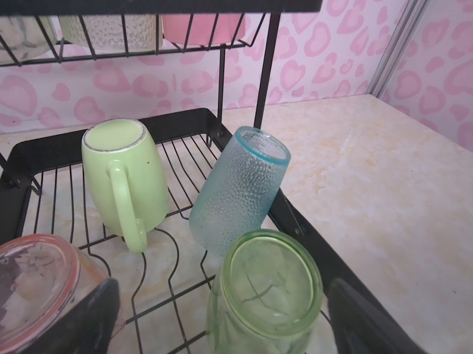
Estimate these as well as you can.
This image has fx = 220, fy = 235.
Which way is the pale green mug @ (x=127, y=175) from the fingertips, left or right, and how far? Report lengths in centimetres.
Left 8.3 cm
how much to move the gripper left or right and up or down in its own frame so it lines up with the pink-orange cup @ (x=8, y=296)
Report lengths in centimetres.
Left 12.2 cm, down 3.2 cm
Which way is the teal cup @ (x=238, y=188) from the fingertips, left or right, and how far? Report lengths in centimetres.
Right 1.8 cm
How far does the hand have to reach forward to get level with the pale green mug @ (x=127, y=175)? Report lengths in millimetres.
115 mm
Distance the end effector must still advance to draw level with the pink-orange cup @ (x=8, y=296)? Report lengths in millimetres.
21 mm
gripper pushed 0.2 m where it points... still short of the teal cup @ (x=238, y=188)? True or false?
False
